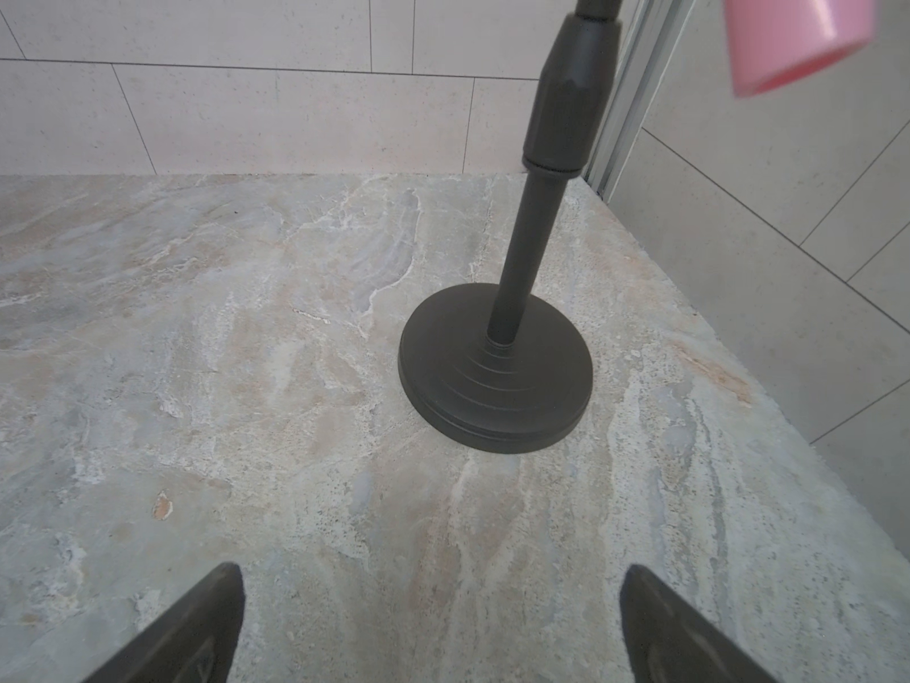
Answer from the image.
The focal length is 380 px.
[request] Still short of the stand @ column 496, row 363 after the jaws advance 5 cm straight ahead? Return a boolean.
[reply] True
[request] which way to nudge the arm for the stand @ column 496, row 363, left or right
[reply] Right.
